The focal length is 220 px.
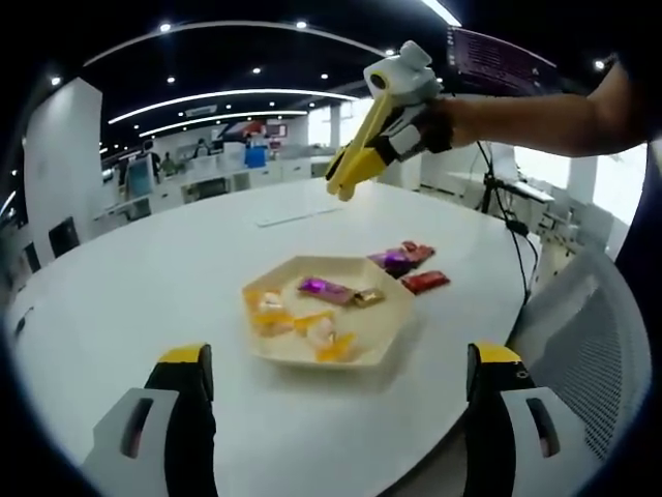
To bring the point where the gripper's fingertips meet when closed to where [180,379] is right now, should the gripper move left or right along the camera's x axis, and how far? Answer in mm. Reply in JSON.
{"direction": "left", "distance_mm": 60}

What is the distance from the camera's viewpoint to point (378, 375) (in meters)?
0.198

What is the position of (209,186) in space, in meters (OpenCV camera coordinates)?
(-1.967, -0.998, 2.814)

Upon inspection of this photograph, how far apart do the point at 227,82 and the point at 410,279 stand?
541.1 centimetres

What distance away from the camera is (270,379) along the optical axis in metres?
0.190

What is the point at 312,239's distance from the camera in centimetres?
49.2

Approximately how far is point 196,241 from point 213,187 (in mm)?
2997

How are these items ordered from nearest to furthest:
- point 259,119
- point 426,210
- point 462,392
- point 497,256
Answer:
point 462,392 → point 497,256 → point 426,210 → point 259,119

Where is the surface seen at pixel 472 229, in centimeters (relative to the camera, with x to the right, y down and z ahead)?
(40.1, -7.0, 56.9)

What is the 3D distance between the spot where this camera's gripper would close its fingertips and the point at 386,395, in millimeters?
112

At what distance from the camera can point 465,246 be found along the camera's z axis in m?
0.463

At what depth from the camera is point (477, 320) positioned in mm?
256

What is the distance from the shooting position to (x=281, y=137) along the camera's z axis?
15.785 feet

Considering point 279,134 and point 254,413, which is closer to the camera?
point 254,413

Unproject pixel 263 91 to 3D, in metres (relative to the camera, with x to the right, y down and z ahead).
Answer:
(-1.791, -3.816, 3.944)

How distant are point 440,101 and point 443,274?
0.268m

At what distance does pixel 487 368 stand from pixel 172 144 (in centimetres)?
739.9

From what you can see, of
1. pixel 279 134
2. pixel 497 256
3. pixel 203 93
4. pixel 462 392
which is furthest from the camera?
pixel 279 134

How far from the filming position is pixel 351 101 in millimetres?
4794

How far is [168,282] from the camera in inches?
12.84

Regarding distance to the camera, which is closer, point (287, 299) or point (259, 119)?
point (287, 299)

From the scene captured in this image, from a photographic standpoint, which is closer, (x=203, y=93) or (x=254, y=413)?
(x=254, y=413)

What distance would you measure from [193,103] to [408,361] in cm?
662.1

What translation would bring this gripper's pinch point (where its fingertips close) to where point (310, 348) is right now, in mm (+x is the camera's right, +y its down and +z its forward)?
(-28, 55, 101)

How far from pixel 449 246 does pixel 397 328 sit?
31.7cm

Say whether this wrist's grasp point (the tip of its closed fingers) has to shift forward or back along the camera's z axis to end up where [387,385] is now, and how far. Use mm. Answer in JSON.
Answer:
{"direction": "forward", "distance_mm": 62}

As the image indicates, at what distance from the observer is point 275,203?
0.791m
